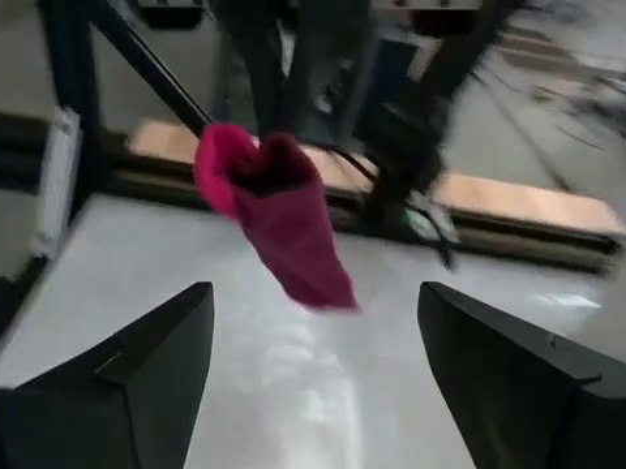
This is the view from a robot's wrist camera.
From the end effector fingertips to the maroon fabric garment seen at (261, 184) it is 9.9 centimeters.
